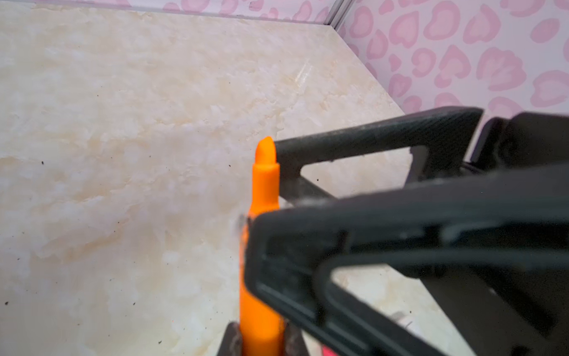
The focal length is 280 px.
Question: How far does the smooth orange pen @ (261,346) lie from the point of view of this shot, in millimeters? Number only.
Answer: 76

Question: How far does point (421,167) lie from the point of view of this shot, in millimeters? Number only.
Answer: 112

Question: Compute the depth of point (210,94) in camera coordinates. Answer in millimeters. Number only.
Answer: 421

